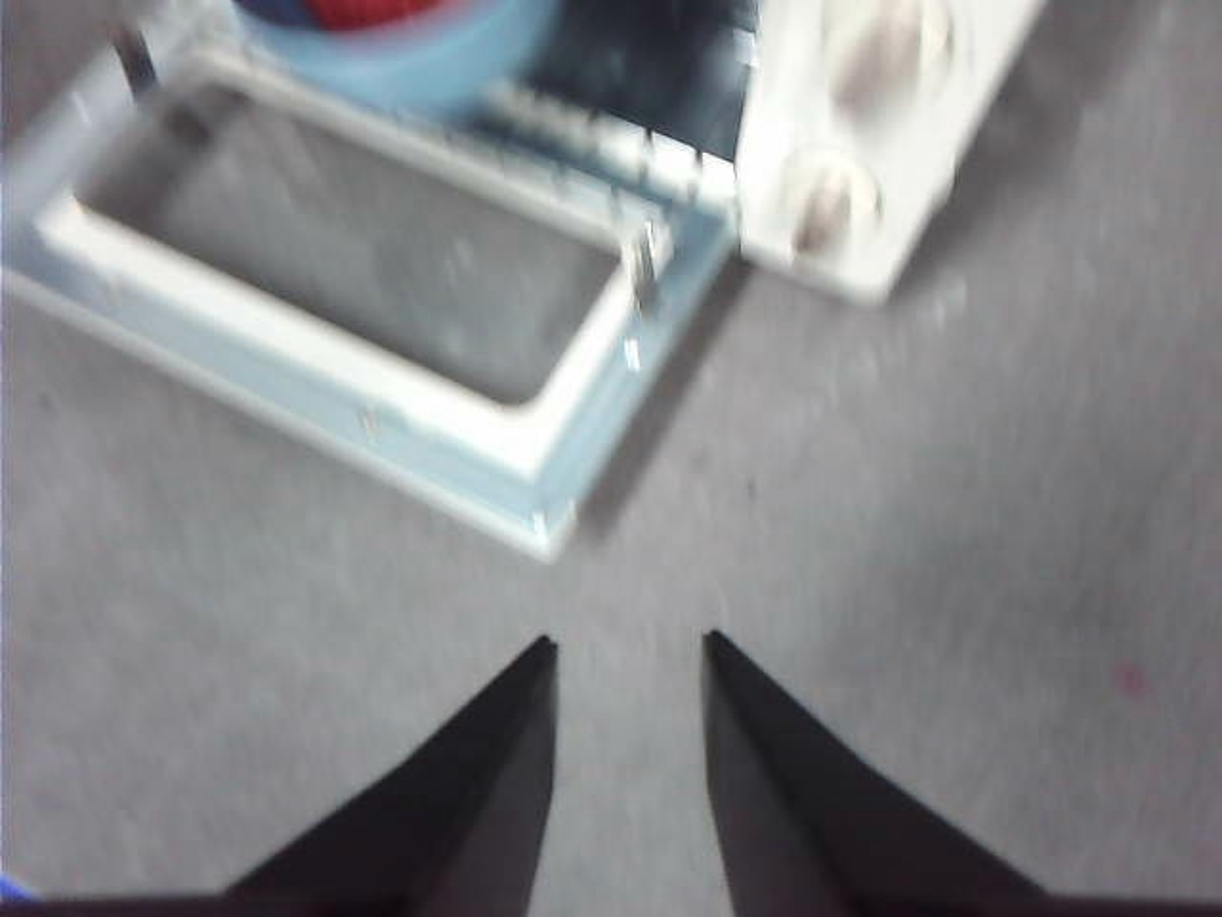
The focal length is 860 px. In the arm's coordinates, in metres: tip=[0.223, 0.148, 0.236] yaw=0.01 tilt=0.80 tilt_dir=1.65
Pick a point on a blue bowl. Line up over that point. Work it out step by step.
Blue bowl: pixel (430, 65)
Spot straight below the gripper: (663, 774)
Gap right in the picture ≈ -0.070 m
Gap up in the picture ≈ 0.205 m
Picture right, in the arm's axes = (cos(yaw), sin(yaw)) = (cos(0.01), sin(0.01)) = (1.000, 0.010)
Picture up, in the arm's axes = (-sin(yaw), cos(yaw)) = (-0.010, 1.000)
Move = gap right × picture right + gap up × picture up = -0.070 × (1.000, 0.010) + 0.205 × (-0.010, 1.000) = (-0.072, 0.204) m
New position = tip + move = (0.223, 0.148) + (-0.072, 0.204) = (0.151, 0.352) m
Distance to move = √((-0.072)² + 0.204²) = 0.216 m
Already lined up (within 0.02 m)? 0.216 ≥ 0.02, so no
